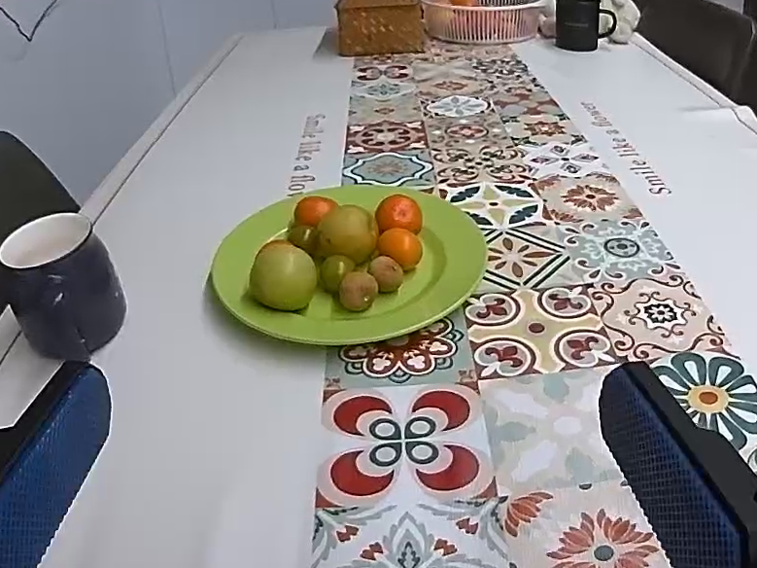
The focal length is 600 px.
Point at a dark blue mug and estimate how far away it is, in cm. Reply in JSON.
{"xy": [61, 283], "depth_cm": 37.8}
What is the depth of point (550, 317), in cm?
41.4
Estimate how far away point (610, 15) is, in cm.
102.6
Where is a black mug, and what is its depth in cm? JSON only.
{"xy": [580, 16], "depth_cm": 100.9}
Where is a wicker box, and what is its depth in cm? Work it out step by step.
Pixel: (380, 16)
Opposite edges: (338, 22), (421, 16)
Size in the image = sqrt((421 - 338)**2 + (22 - 16)**2) = 83 px
Actual size ~ 15.1 cm
Distance = focal length * actual size / size in the image = 600 * 15.1 / 83 = 109.2 cm
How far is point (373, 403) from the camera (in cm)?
35.9
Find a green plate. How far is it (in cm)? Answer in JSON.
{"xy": [450, 270], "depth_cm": 45.4}
